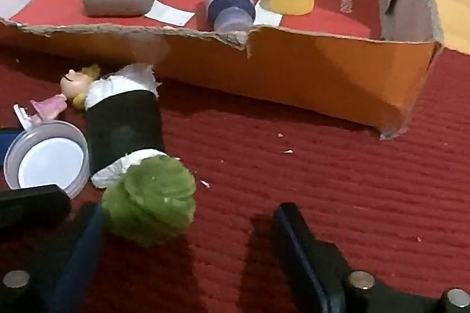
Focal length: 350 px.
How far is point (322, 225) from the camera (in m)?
0.125
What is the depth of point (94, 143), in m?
0.145
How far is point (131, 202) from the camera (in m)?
0.110
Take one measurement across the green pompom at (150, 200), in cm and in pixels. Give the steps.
Actual size ≈ 2.8 cm
Opposite edges: (138, 163), (164, 241)
Size in pixels = √((164 − 138)² + (241 − 163)²) = 82 px
